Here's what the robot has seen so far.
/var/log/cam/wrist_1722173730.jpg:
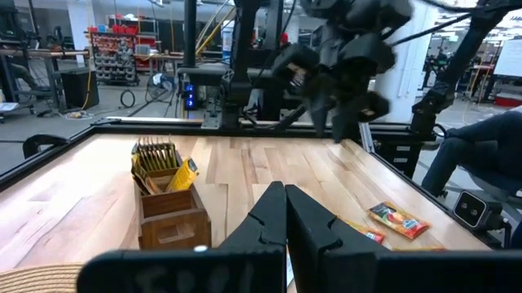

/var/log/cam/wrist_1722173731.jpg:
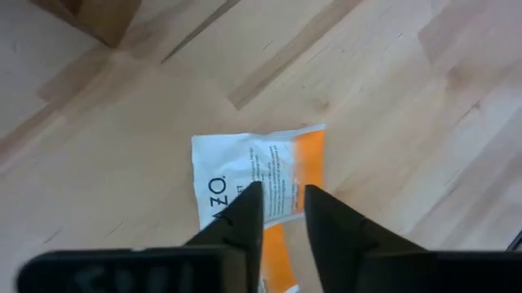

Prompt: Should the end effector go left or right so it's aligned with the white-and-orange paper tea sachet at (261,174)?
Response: left

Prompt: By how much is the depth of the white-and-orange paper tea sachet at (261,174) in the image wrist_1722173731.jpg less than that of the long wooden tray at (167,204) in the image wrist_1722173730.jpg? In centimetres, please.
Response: 21.2

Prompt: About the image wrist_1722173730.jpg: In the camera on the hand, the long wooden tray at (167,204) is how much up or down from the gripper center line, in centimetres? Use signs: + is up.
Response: -14.7

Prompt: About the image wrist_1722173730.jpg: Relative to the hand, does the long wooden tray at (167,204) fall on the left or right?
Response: left

